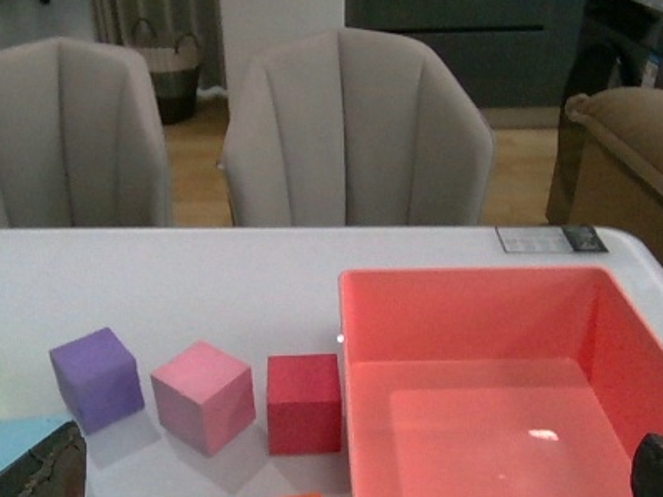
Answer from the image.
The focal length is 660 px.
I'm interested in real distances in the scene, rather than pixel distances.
point-to-point distance the point at 471,195–the point at 118,496: 74.0 centimetres.
sensor-to-point at 40,486 distance: 8.0 centimetres.
the point at 471,195 distance to camera: 107.1 centimetres.
the point at 70,363 distance to camera: 55.4 centimetres.
distance camera to the point at 459,95: 106.3 centimetres.
depth order the point at 118,496 vs the point at 387,273 - farther: The point at 387,273.
point-to-point distance the point at 40,486–the point at 70,363: 51.4 centimetres.
the point at 484,477 depth from viewpoint: 52.5 centimetres.
